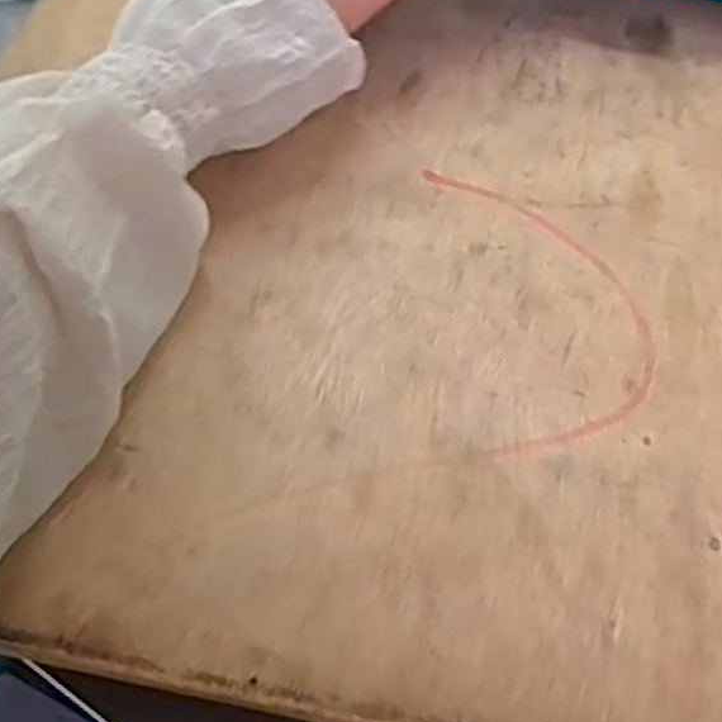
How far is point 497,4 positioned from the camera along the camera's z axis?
0.481 meters

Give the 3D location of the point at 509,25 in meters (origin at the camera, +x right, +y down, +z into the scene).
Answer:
(0.083, -0.184, 0.465)

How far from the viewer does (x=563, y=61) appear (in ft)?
1.440

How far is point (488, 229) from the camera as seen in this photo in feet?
1.225

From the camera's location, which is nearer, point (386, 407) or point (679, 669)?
point (679, 669)

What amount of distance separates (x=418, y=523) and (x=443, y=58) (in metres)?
0.274

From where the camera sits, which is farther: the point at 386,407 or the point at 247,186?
the point at 247,186

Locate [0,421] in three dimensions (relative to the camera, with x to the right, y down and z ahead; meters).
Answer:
(-0.113, 0.019, 0.268)

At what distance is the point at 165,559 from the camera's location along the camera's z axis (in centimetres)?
29.1

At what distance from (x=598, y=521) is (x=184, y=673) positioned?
5.73 inches

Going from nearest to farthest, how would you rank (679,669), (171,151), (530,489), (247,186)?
(679,669), (530,489), (171,151), (247,186)

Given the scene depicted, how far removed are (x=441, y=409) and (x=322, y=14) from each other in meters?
0.191

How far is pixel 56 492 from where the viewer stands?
0.307 m

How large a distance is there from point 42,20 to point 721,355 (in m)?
0.436

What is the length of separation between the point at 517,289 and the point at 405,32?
0.651 ft

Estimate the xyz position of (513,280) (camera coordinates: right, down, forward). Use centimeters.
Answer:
(6.5, -3.4, 35.4)

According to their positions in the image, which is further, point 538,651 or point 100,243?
point 100,243

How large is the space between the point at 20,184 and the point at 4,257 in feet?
0.080

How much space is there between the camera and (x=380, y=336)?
34.4 cm

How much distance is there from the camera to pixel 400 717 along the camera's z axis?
0.251 m

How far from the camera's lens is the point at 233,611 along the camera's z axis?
0.277m

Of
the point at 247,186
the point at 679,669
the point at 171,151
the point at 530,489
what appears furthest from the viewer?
the point at 247,186

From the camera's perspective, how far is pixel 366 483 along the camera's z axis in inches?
11.90
